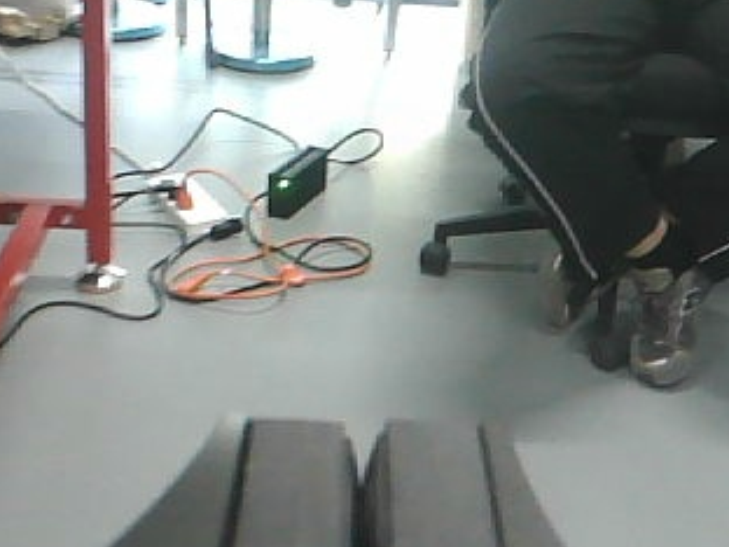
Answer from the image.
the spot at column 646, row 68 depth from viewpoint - 1.60 m
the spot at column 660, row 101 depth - 1.61 m
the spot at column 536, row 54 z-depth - 1.47 m
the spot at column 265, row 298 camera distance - 1.81 m
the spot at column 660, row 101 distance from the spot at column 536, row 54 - 0.24 m
